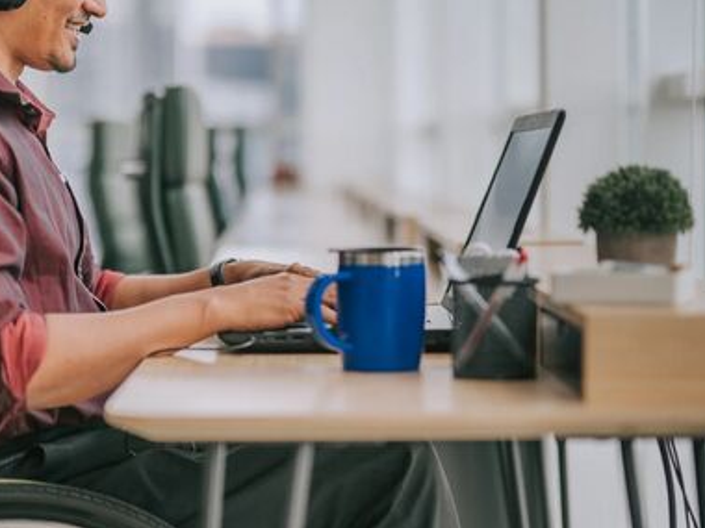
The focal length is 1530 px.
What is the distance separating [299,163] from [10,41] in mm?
7850

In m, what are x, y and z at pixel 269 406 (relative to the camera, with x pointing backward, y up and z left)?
(-1.34, -0.12, 0.07)

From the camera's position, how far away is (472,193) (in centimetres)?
468

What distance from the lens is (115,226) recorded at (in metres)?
4.87

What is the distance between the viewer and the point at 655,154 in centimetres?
292

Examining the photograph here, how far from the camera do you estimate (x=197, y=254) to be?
159 inches

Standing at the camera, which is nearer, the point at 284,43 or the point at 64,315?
the point at 64,315

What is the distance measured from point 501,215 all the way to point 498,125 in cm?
263

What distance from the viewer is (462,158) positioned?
510cm

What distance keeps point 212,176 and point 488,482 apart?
332cm

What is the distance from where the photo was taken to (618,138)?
121 inches

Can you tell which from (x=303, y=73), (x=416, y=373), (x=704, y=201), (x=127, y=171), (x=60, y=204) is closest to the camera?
(x=416, y=373)

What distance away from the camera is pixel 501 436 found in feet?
4.25

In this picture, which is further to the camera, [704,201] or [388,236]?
[388,236]

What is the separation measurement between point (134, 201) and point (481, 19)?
1.30 metres

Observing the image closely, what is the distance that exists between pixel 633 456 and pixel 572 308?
23cm

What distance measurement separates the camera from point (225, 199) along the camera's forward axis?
277 inches

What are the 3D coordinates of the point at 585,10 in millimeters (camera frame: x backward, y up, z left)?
(-3216, 536, -491)

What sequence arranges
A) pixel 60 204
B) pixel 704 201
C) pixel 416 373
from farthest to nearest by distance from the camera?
1. pixel 704 201
2. pixel 60 204
3. pixel 416 373

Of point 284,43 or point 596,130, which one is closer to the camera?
point 596,130

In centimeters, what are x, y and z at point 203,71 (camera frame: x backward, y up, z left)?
(-969, 122, 94)

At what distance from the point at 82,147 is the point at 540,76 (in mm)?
6542

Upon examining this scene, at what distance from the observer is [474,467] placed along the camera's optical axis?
248 cm
